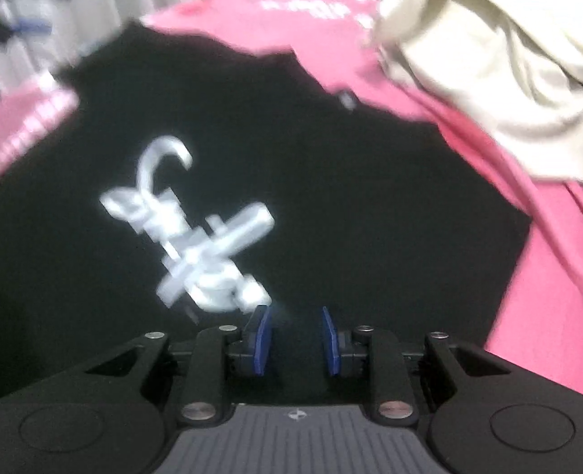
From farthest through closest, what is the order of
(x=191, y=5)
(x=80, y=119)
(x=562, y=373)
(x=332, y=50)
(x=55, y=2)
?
(x=55, y=2), (x=191, y=5), (x=332, y=50), (x=80, y=119), (x=562, y=373)

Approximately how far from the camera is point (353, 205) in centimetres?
24.6

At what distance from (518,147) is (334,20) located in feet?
1.063

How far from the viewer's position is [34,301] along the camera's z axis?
8.18 inches

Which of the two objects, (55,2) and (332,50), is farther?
(55,2)

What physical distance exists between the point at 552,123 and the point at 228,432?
1.291ft

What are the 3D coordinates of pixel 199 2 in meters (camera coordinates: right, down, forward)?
(-0.165, -0.409, 0.470)

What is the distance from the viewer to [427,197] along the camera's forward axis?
246 mm

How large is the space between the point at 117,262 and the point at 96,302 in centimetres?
3.4

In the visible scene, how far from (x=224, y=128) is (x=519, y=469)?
1.029 ft

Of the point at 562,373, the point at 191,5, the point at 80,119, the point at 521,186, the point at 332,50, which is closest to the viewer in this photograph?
the point at 562,373

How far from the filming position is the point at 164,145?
290 millimetres

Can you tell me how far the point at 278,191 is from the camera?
259mm

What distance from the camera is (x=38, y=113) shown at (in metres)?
0.323

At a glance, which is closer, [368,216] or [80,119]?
[368,216]

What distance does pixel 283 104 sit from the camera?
317 millimetres

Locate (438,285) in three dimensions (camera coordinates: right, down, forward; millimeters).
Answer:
(93, 31, 199)

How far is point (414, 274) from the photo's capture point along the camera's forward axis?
0.670ft

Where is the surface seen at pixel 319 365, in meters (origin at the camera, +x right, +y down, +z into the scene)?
(0.016, 0.073, 0.183)

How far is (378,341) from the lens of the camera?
0.089 metres

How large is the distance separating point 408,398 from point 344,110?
0.298 meters

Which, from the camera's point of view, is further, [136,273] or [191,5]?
[191,5]

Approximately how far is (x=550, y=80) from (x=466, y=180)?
200 mm
